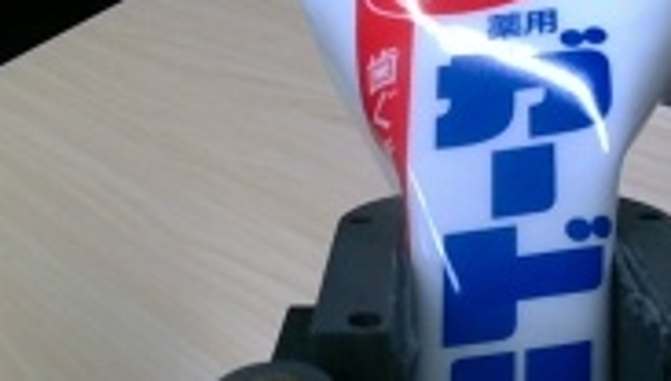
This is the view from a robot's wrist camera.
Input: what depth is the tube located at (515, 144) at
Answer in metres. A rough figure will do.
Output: It's 0.09 m away.
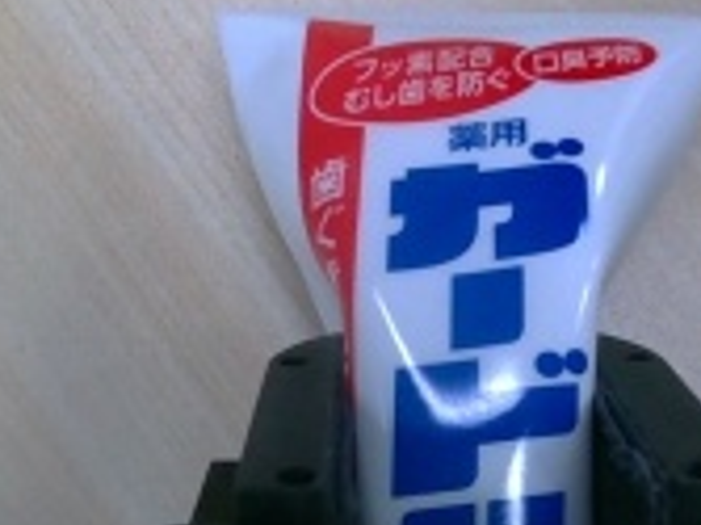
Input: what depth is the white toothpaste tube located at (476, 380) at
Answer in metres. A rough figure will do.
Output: It's 0.09 m away.
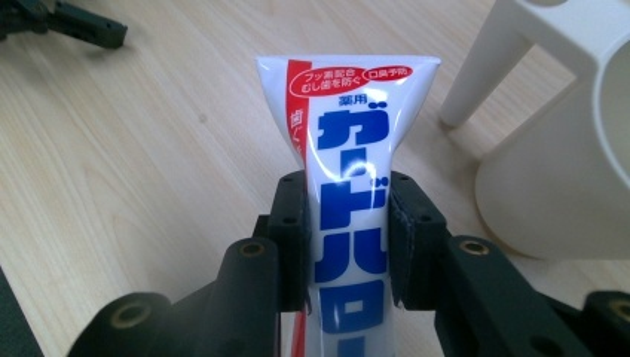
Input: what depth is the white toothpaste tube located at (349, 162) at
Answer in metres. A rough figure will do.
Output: It's 0.09 m away.
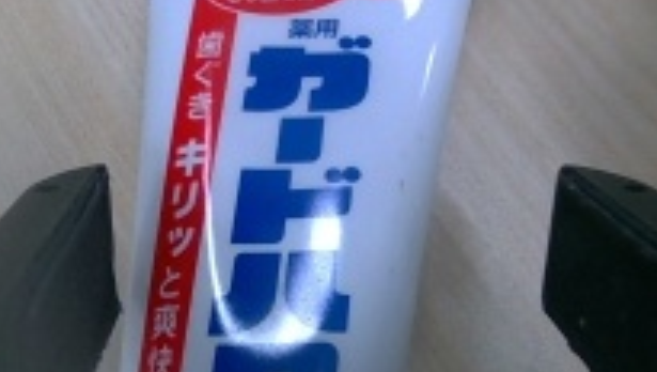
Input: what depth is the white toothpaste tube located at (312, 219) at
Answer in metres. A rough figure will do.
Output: It's 0.11 m away.
